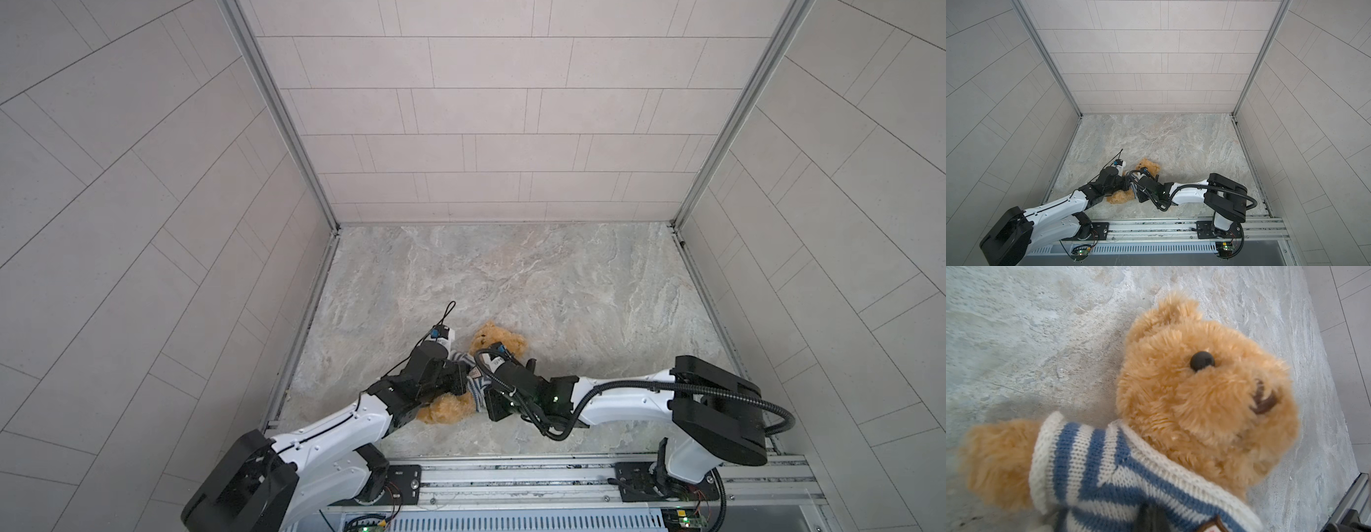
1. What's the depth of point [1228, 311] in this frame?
28.4 centimetres
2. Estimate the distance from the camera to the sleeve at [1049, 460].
7.7 centimetres
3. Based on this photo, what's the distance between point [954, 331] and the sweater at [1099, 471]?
11.8 centimetres
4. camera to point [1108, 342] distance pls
15.6 centimetres
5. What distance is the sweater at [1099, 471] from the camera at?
8.1 centimetres
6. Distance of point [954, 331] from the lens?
10.1 centimetres
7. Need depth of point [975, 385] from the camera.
10.0 centimetres
